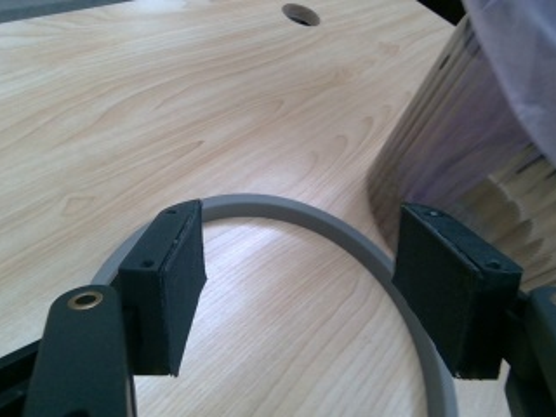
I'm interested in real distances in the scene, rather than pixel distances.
- distance between the spot at pixel (258, 377) and the spot at pixel (84, 185): 15.9 cm
- the spot at pixel (430, 362) range from camera: 22.9 cm
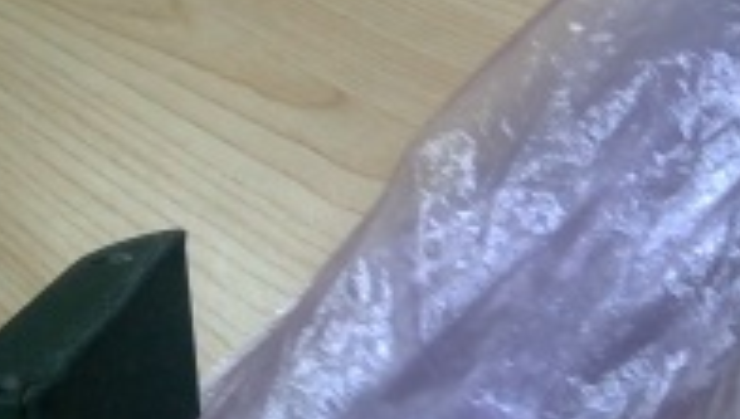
- distance between the spot at pixel (254, 149) and the spot at pixel (481, 175): 4.7 cm
- the spot at pixel (481, 175) range from camera: 15.9 cm
